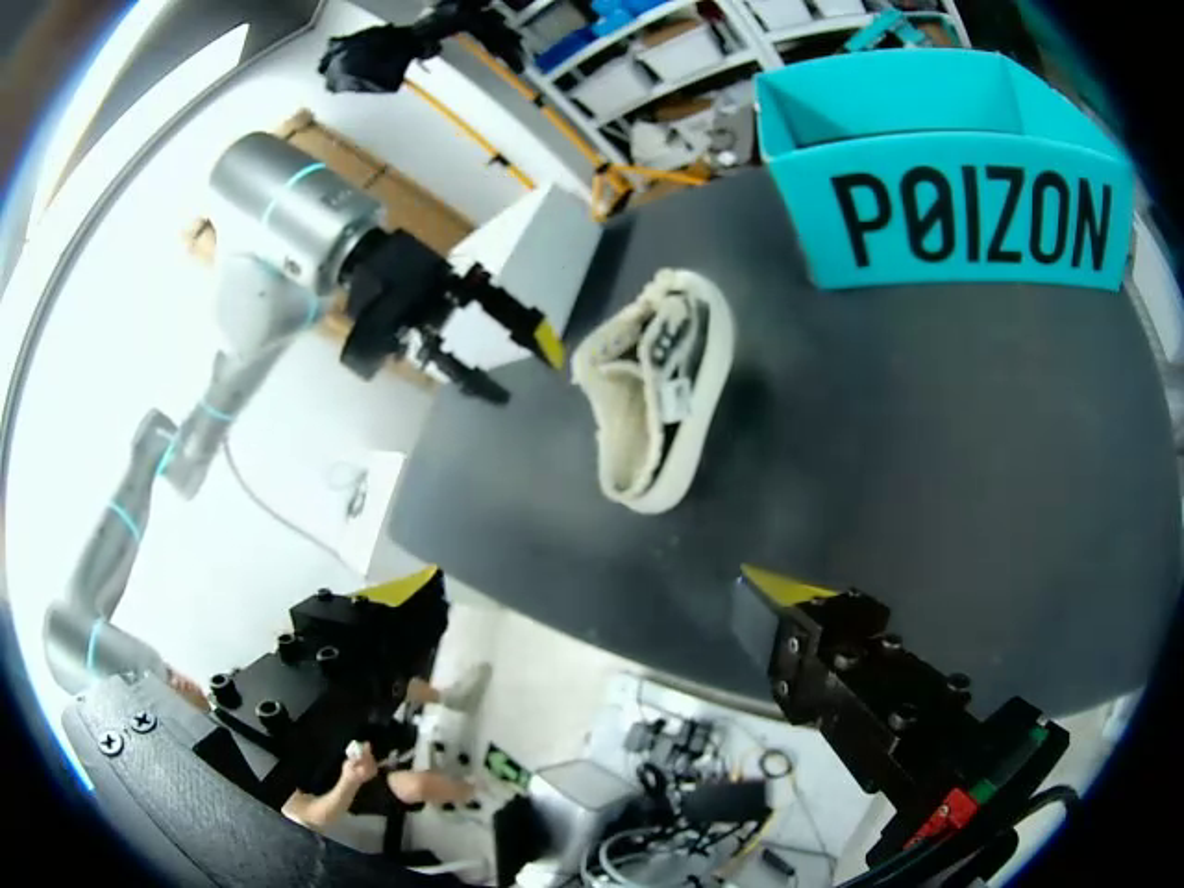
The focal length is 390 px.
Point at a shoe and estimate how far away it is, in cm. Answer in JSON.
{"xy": [657, 389], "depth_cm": 30.9}
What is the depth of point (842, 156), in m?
0.187
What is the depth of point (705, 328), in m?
0.352
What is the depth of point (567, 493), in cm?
43.6
